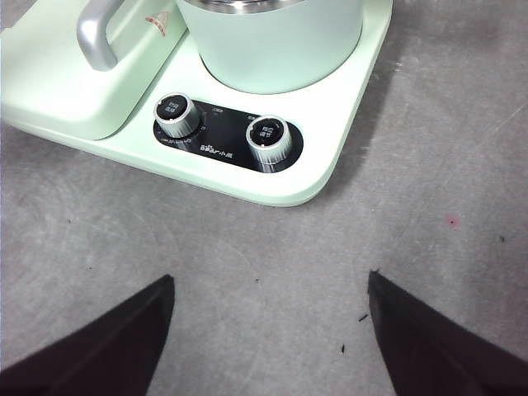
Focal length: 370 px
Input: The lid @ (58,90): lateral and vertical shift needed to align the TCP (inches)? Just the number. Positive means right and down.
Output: [-7.2, -1.6]
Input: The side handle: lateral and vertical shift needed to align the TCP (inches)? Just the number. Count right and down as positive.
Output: [-5.5, -3.9]
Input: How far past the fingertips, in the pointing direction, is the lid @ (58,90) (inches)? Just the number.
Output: 8.9
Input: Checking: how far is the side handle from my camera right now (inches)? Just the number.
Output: 11.7
